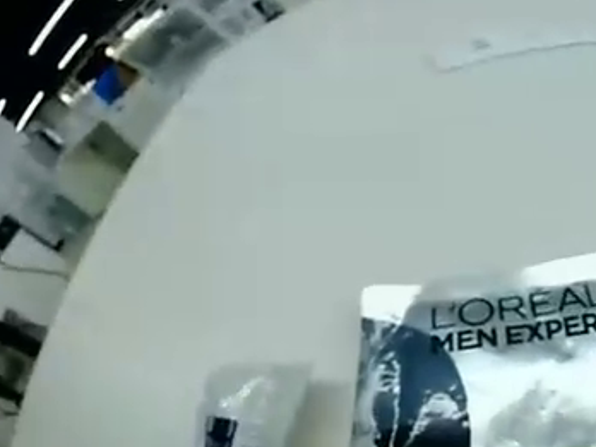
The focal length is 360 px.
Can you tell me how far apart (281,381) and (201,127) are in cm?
38.3

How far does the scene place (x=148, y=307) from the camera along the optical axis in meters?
0.234

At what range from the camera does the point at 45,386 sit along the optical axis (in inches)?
10.48

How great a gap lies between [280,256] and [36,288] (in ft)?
6.236

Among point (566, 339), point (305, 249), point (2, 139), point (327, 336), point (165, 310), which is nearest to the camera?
point (566, 339)

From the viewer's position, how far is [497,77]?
0.634 ft

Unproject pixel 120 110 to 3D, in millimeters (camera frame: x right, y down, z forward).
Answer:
(-1265, -914, 2401)

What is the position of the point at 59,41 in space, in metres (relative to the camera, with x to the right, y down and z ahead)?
(-2.767, -2.495, 3.400)

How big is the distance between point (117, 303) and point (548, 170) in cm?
30.8

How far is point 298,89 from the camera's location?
33.6 cm

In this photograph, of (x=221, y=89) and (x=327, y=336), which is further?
(x=221, y=89)

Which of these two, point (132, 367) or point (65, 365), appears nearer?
point (132, 367)

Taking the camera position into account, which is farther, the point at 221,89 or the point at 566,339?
the point at 221,89

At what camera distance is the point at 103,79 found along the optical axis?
241.5 centimetres

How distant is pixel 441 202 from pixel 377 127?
0.084 metres

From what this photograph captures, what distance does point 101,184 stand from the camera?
305.4 centimetres

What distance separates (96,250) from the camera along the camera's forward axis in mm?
391

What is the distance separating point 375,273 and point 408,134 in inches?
3.74

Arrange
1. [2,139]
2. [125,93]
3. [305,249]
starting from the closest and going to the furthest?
1. [305,249]
2. [125,93]
3. [2,139]

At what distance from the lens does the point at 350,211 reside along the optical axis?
18.3 cm

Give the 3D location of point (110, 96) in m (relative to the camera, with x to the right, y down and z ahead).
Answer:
(-1.404, -1.083, 2.474)

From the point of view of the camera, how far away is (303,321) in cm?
15.2

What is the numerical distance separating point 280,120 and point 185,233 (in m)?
0.127
